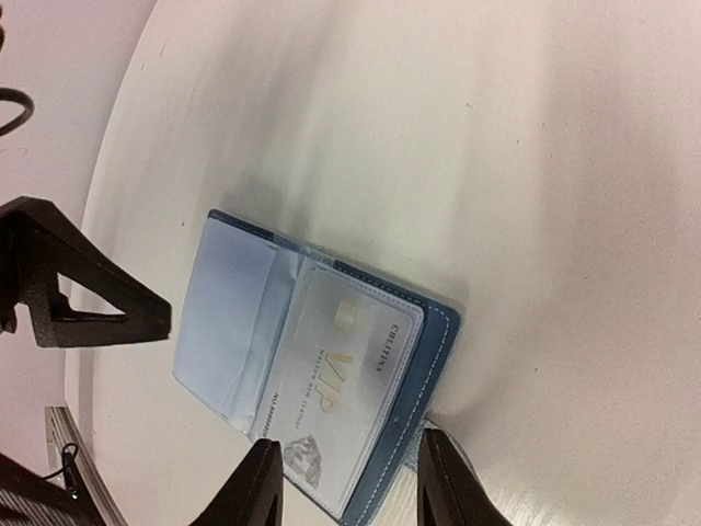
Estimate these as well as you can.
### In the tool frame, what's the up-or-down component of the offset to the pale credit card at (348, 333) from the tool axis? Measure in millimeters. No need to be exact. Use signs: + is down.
-2

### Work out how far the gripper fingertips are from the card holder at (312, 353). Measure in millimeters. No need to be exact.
60

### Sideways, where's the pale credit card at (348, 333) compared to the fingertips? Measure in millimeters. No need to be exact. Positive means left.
-4

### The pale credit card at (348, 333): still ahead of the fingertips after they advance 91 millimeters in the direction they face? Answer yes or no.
No

